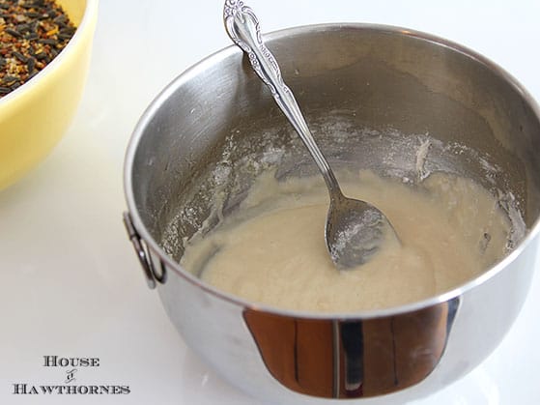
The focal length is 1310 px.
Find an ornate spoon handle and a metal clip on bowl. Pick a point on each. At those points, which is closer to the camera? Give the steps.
Ornate spoon handle: pixel (273, 79), depth ≈ 68.2 cm
Metal clip on bowl: pixel (144, 254), depth ≈ 59.3 cm
Depths: 59.3 < 68.2
Answer: metal clip on bowl
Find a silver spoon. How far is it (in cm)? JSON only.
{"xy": [343, 211], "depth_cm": 71.7}
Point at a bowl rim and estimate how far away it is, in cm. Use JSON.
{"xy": [361, 312], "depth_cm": 53.7}
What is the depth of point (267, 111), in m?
0.724
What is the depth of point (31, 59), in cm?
74.2
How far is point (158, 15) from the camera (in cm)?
85.3
